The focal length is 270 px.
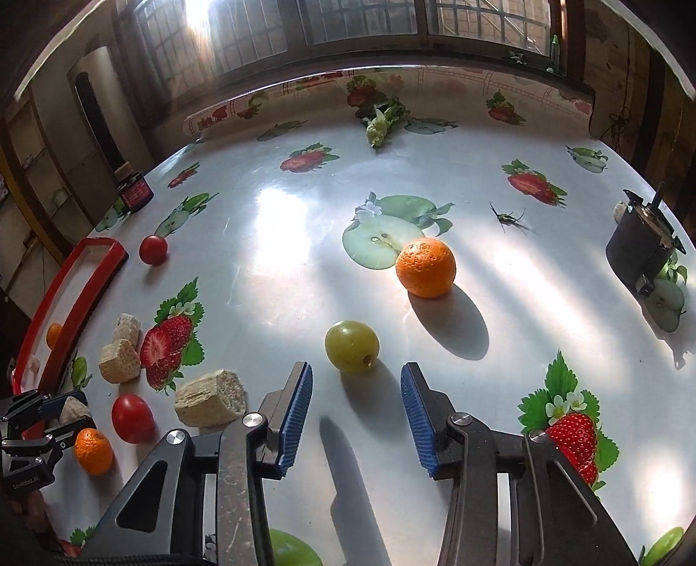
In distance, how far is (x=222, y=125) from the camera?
1.475ft

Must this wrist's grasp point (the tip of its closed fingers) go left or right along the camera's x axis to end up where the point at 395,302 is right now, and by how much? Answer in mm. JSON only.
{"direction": "right", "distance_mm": 23}

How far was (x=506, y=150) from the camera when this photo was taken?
0.27m

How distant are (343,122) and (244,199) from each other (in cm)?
24.0

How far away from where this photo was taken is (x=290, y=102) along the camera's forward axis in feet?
1.36

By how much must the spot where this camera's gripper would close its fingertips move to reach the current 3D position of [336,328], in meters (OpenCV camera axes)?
(-0.010, -0.023, 0.003)

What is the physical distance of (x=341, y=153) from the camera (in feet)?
0.97

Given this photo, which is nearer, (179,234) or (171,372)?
(171,372)

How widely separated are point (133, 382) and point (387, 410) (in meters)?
0.19

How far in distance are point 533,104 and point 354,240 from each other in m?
0.48

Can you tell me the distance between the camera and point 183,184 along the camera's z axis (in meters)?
0.35

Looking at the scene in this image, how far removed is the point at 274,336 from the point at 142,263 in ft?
0.72

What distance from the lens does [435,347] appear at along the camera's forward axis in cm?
13.9

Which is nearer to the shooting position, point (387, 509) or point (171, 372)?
point (387, 509)

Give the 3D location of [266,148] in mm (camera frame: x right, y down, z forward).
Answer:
(-139, -237, 357)

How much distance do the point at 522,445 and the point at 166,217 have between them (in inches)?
16.31

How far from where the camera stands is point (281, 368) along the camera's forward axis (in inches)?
5.68

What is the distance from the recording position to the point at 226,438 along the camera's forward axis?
6.6 cm

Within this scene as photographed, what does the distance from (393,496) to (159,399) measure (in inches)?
6.22

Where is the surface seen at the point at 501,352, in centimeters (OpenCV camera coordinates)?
(8.1, 2.9, 13.0)

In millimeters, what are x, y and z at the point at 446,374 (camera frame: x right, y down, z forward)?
(47, 38, 129)

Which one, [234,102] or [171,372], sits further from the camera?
[234,102]

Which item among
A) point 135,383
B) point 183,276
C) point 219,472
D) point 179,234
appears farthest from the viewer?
point 179,234

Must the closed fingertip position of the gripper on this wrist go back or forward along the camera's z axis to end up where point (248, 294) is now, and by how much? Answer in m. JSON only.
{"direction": "forward", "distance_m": 0.050}

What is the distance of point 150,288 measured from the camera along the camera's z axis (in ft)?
0.67

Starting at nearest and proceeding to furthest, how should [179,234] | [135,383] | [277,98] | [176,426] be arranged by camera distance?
[176,426] < [135,383] < [179,234] < [277,98]

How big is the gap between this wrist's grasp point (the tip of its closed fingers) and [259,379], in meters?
0.06
